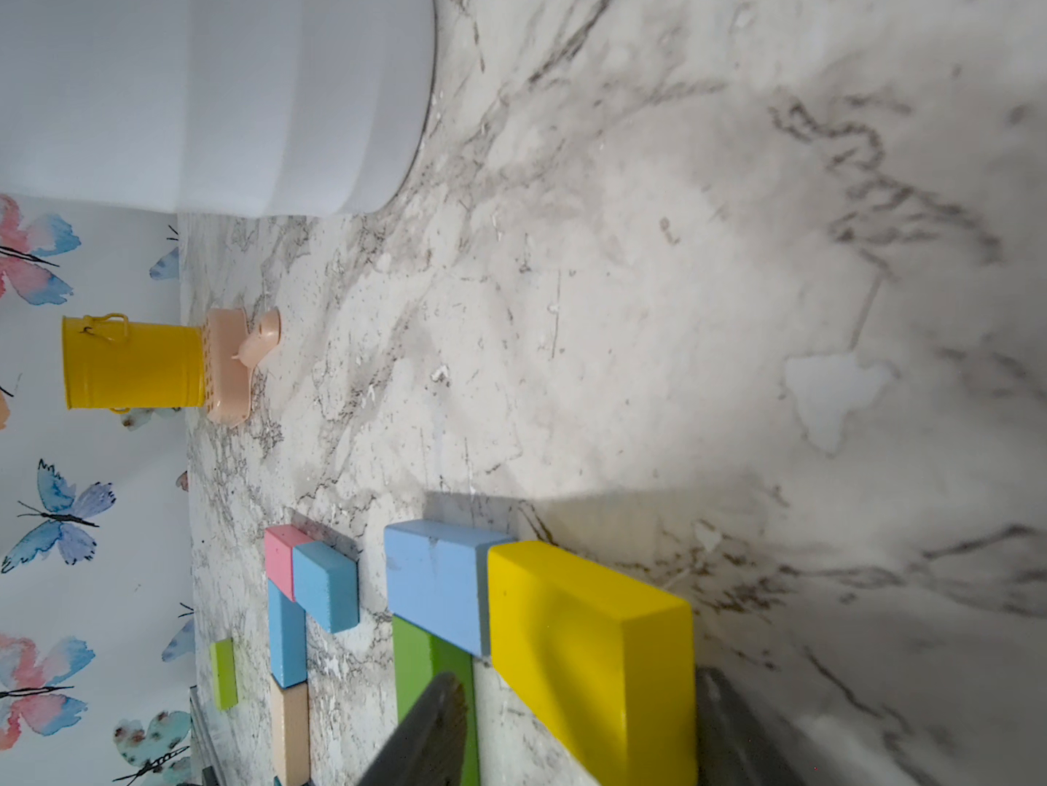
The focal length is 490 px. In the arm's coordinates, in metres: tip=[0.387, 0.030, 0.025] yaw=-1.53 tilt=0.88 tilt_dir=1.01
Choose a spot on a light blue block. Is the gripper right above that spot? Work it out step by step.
Light blue block: pixel (436, 580)
Spot straight below the gripper: (566, 703)
Gap right in the picture ~ -0.065 m
Gap up in the picture ~ 0.006 m
Picture right, in the arm's axes = (cos(yaw), sin(yaw)) = (cos(-1.53), sin(-1.53)) = (0.041, -0.999)
Picture up, in the arm's axes = (-sin(yaw), cos(yaw)) = (0.999, 0.041)
Move = gap right * picture right + gap up * picture up = -0.065 * (0.041, -0.999) + 0.006 * (0.999, 0.041) = (0.003, 0.065) m
New position = tip + move = (0.387, 0.030) + (0.003, 0.065) = (0.390, 0.095) m
Distance to move = sqrt(0.003**2 + 0.065**2) = 0.065 m
Lined up (within 0.02 m)? 0.065 >= 0.02, so no
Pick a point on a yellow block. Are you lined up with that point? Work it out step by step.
Yellow block: pixel (587, 655)
Spot straight below the gripper: (566, 703)
Gap right in the picture ~ 0.006 m
Gap up in the picture ~ 0.012 m
Picture right, in the arm's axes = (cos(yaw), sin(yaw)) = (cos(-1.53), sin(-1.53)) = (0.041, -0.999)
Picture up, in the arm's axes = (-sin(yaw), cos(yaw)) = (0.999, 0.041)
Move = gap right * picture right + gap up * picture up = 0.006 * (0.041, -0.999) + 0.012 * (0.999, 0.041) = (0.012, -0.006) m
New position = tip + move = (0.387, 0.030) + (0.012, -0.006) = (0.399, 0.024) m
Distance to move = sqrt(0.012**2 + (-0.006)**2) = 0.013 m
Lined up (within 0.02 m)? 0.013 < 0.02, so yes
